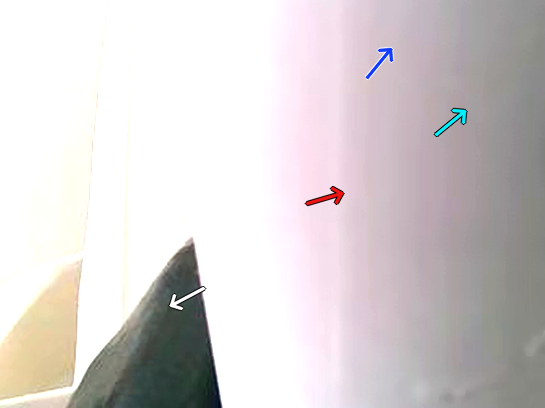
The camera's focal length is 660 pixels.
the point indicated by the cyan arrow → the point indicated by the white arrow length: 3.6 centimetres
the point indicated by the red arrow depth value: 5.3 centimetres
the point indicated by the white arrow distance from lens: 6.8 centimetres
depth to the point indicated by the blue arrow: 4.7 centimetres
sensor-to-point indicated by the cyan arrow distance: 4.7 centimetres
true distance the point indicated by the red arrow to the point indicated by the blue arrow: 1.3 centimetres
